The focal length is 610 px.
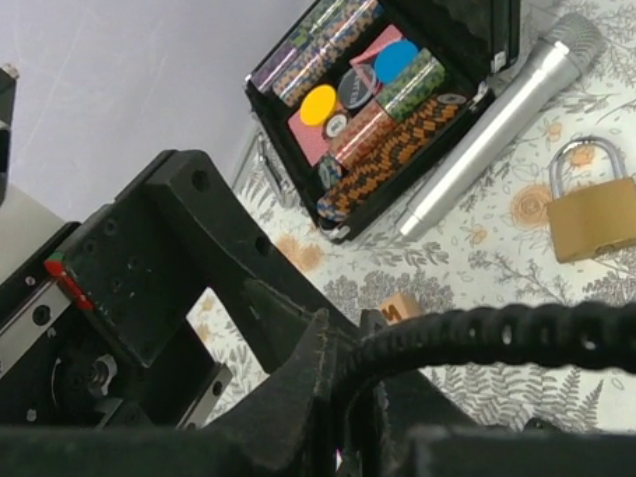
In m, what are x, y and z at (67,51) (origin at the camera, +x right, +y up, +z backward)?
(-0.271, 0.204, -0.675)

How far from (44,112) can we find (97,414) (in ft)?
1.835

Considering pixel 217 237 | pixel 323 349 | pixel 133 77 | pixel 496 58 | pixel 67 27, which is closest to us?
pixel 323 349

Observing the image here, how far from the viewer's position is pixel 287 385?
0.311 feet

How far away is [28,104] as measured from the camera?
659 millimetres

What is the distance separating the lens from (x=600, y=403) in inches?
16.00

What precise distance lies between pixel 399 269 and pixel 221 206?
0.366 metres

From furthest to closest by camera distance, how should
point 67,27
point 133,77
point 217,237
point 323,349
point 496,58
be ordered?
point 133,77, point 67,27, point 496,58, point 217,237, point 323,349

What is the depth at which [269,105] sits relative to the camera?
2.362 ft

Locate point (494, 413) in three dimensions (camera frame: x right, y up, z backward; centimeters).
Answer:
(13.5, -13.4, -45.2)

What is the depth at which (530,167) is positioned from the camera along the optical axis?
0.507 meters

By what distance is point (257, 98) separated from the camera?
729mm

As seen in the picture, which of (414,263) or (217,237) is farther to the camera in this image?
(414,263)

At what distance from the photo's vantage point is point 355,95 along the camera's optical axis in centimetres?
64.3

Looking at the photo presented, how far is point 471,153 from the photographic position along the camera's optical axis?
0.514 meters

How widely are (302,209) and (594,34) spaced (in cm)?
31.7

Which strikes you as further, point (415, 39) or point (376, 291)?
point (415, 39)

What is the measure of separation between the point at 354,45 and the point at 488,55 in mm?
202

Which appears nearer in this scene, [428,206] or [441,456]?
[441,456]

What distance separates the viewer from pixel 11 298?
17.9 centimetres

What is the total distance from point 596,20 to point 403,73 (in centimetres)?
17.6

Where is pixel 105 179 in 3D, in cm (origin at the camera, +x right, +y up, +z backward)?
(-25.1, 6.9, -73.4)

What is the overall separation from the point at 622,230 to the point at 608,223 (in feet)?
0.038
